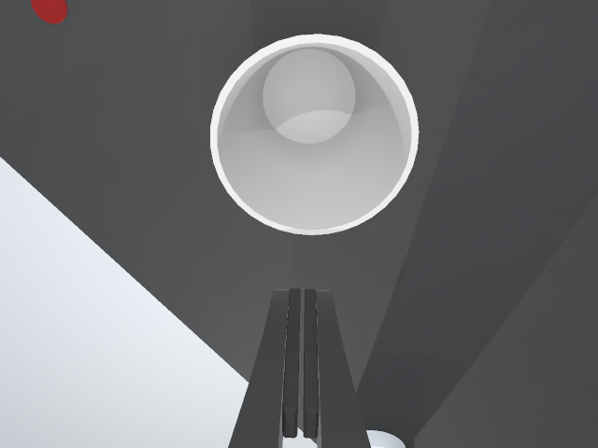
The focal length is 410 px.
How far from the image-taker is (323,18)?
0.759ft

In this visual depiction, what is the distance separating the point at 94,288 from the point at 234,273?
3.203 feet

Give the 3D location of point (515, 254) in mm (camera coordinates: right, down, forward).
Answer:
(164, 23, 314)

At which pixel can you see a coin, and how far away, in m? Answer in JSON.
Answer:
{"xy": [50, 10], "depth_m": 0.227}

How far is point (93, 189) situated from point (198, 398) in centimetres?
126.6

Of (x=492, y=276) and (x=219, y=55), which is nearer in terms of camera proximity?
(x=219, y=55)

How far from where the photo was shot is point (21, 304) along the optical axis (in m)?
1.168

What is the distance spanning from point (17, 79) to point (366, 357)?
1.086ft

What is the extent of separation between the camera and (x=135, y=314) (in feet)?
3.899

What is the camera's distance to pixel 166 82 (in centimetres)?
24.8

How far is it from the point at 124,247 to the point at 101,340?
1092 millimetres

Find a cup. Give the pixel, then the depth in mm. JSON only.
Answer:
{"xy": [314, 134], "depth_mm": 261}

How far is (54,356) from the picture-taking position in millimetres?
1274

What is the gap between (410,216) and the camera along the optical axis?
29.6 cm

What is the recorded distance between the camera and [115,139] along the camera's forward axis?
0.266 metres

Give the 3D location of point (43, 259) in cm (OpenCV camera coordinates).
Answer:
(-67.4, 9.5, 109.0)

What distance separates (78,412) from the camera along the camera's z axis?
141.3cm

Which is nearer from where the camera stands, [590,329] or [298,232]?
[298,232]

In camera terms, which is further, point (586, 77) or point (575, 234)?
point (575, 234)
